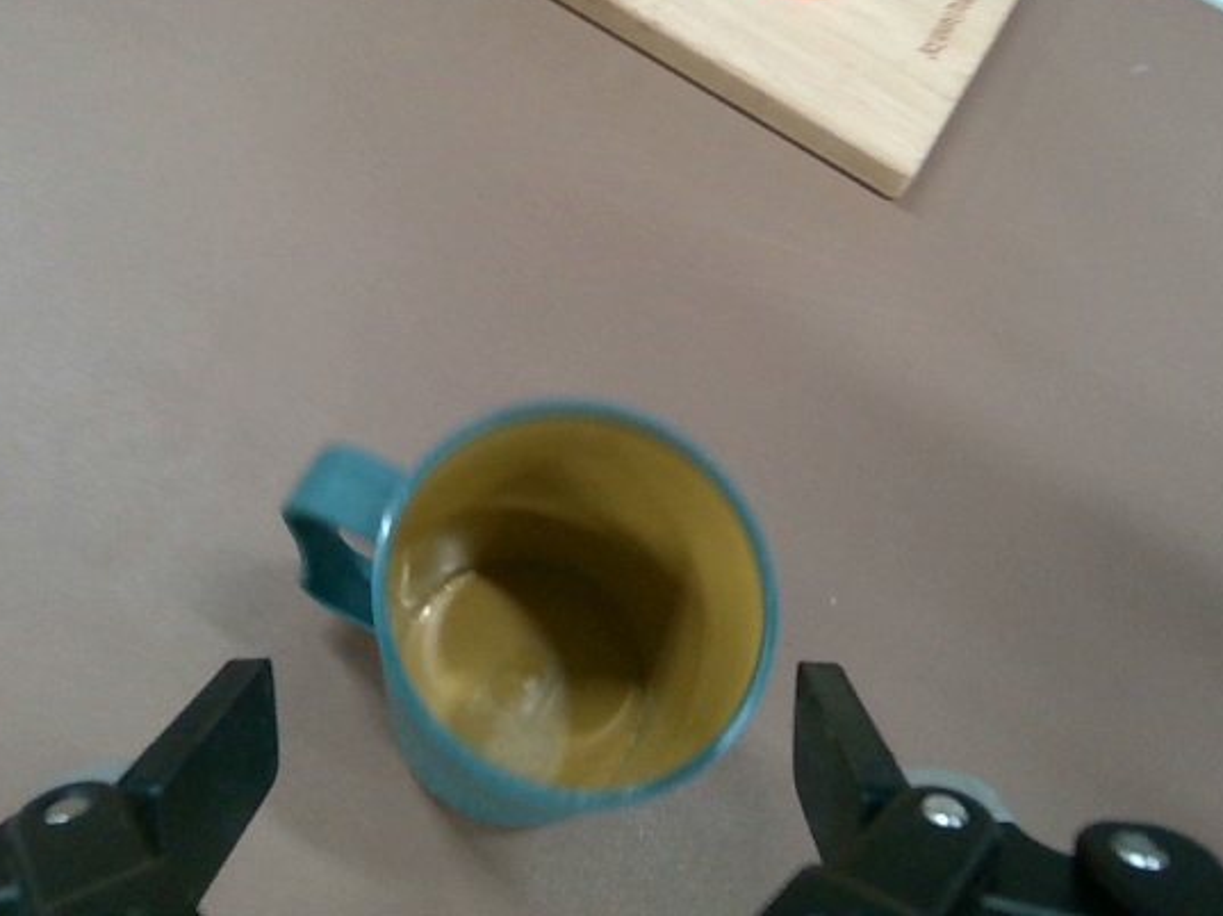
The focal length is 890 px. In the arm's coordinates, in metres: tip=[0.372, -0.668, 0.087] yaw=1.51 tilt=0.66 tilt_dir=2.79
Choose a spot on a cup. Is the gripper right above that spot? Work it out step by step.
Cup: at (565, 591)
Spot straight below the gripper: (486, 771)
Error right in the picture ≈ 0.022 m
Error up in the picture ≈ 0.050 m
Picture right, in the arm's axes = (cos(yaw), sin(yaw)) = (cos(1.51), sin(1.51)) = (0.061, 0.998)
Picture up, in the arm's axes = (-sin(yaw), cos(yaw)) = (-0.998, 0.061)
Move = error right × picture right + error up × picture up = 0.022 × (0.061, 0.998) + 0.050 × (-0.998, 0.061) = (-0.049, 0.025) m
Target = tip + move = (0.372, -0.668) + (-0.049, 0.025) = (0.323, -0.643) m
Length of the move = √((-0.049)² + 0.025²) = 0.055 m
Lined up (within 0.02 m)? 0.055 ≥ 0.02, so no
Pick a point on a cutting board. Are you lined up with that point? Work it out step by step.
Cutting board: at (859, 71)
Spot straight below the gripper: (486, 771)
Error right in the picture ≈ 0.160 m
Error up in the picture ≈ 0.301 m
Picture right, in the arm's axes = (cos(yaw), sin(yaw)) = (cos(1.51), sin(1.51)) = (0.061, 0.998)
Picture up, in the arm's axes = (-sin(yaw), cos(yaw)) = (-0.998, 0.061)
Move = error right × picture right + error up × picture up = 0.160 × (0.061, 0.998) + 0.301 × (-0.998, 0.061) = (-0.291, 0.178) m
Target = tip + move = (0.372, -0.668) + (-0.291, 0.178) = (0.081, -0.490) m
Length of the move = √((-0.291)² + 0.178²) = 0.341 m
Lined up (within 0.02 m)? 0.341 ≥ 0.02, so no
